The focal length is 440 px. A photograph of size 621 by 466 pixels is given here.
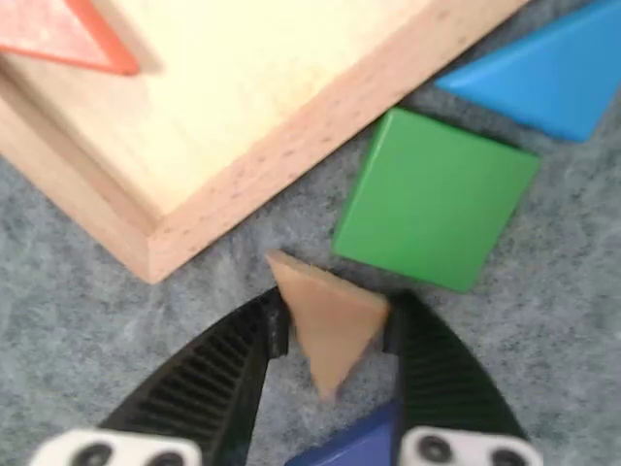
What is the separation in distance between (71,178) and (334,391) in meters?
0.088

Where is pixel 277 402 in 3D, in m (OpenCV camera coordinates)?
(-0.009, 0.053, 0.135)

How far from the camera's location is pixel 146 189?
0.342ft

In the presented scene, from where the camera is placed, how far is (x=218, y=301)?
120 mm

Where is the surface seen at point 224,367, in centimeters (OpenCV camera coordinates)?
(-1.7, 3.0, 9.4)

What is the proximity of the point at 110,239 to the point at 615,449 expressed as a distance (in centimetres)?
17.3

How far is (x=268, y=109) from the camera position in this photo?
0.098 m

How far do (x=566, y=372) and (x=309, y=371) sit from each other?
0.078 metres

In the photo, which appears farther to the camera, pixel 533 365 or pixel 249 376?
pixel 533 365

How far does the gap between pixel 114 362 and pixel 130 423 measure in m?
0.056

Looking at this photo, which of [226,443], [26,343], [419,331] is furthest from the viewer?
[26,343]

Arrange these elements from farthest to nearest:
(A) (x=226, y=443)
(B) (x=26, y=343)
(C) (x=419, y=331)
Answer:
(B) (x=26, y=343)
(C) (x=419, y=331)
(A) (x=226, y=443)

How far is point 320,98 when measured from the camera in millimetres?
93

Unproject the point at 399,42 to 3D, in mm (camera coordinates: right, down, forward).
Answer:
(18, -36, 87)

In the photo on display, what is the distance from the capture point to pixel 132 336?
0.124 m

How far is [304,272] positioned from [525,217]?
58 millimetres

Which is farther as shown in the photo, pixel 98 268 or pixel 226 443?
pixel 98 268

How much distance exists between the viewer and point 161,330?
0.405 ft

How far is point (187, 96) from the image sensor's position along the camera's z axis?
0.096 meters

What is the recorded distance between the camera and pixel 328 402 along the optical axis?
136 mm

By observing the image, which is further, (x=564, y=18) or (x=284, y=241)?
(x=284, y=241)

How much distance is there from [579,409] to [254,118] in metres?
0.134

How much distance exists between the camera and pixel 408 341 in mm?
100
